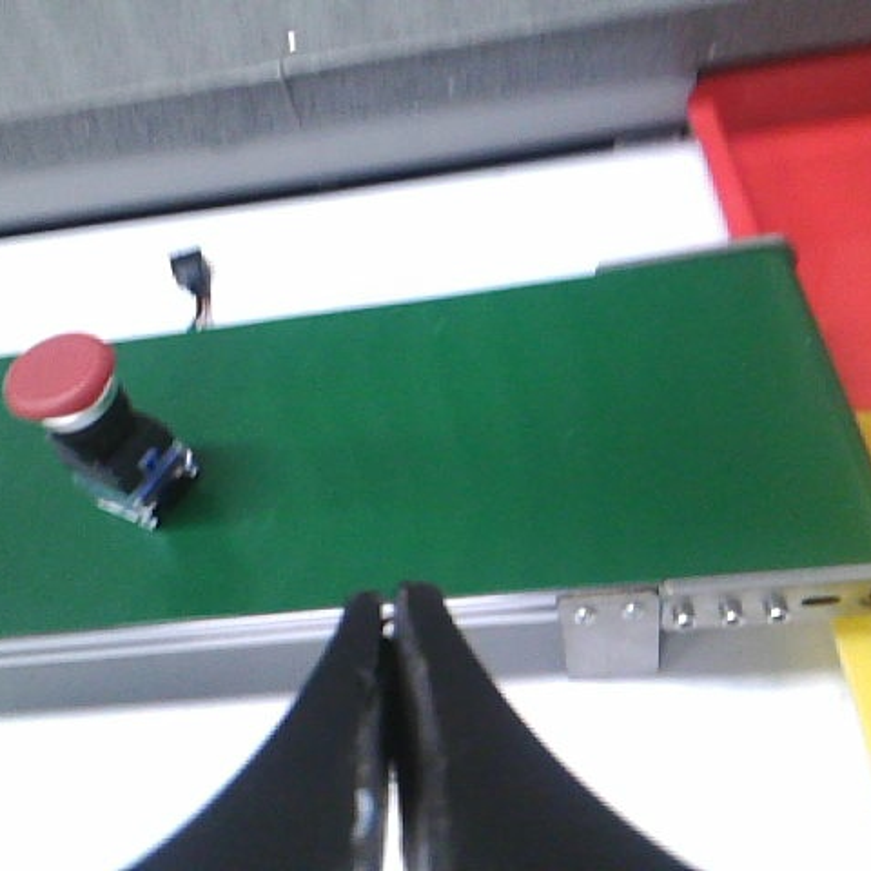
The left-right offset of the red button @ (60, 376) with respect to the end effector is 0.112m left.
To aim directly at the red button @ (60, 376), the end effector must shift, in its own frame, down.
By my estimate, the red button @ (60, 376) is 0.294m from the camera.
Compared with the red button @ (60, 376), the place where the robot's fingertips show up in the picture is lower.
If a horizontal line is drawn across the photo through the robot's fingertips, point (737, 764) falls below it.
